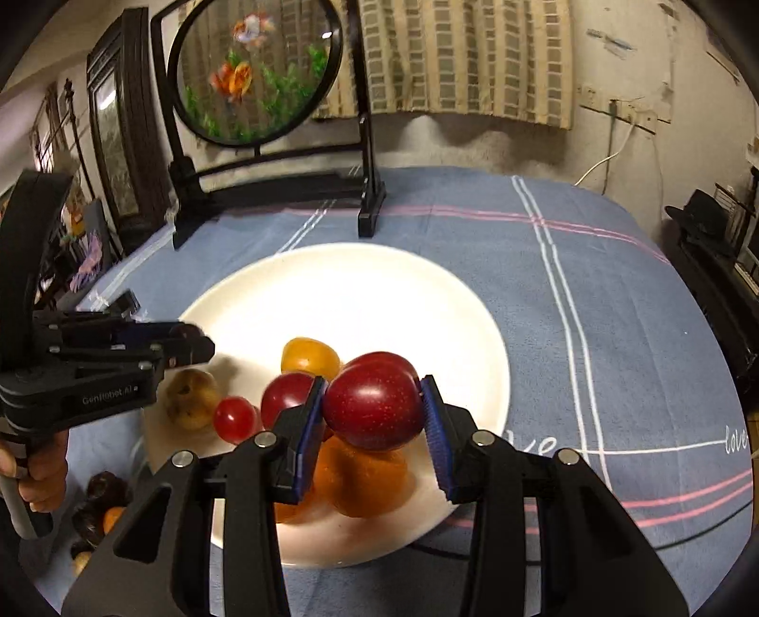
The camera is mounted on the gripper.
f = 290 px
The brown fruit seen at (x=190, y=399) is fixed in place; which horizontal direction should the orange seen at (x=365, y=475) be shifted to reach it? left
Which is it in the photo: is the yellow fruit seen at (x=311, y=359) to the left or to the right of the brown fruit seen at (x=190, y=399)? right
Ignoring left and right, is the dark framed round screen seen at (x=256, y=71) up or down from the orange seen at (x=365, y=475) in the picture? up
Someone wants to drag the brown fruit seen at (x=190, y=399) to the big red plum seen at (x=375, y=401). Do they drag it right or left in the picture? right
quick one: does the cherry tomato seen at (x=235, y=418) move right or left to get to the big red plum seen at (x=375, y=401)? right
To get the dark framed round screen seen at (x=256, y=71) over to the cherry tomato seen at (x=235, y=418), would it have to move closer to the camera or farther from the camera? closer
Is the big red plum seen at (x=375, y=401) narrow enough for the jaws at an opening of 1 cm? No
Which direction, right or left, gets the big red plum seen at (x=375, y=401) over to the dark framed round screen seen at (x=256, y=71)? left
